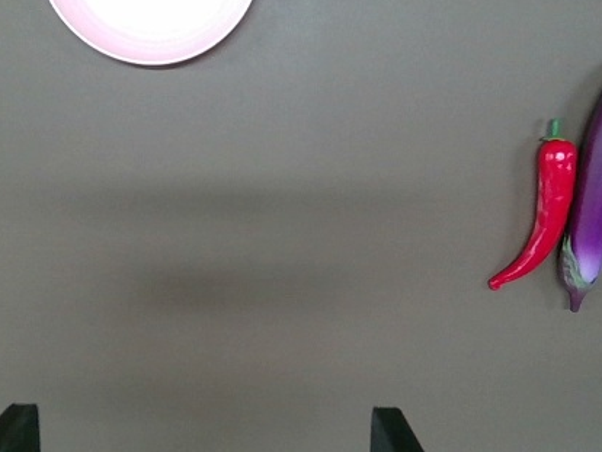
Estimate the distance from the camera to the surface at column 332, row 337. 59.6 centimetres.
Along the viewing direction, how far away is the surface at column 557, row 26? 54.0 centimetres.
depth from camera for the surface at column 454, row 147 55.9 centimetres.
What distance separates the surface at column 256, row 292 from the camera? 57.5 centimetres.
I'd like the distance from the camera to the surface at column 169, row 211. 54.4 centimetres.
What is the depth value of the surface at column 7, row 385? 57.3 centimetres.
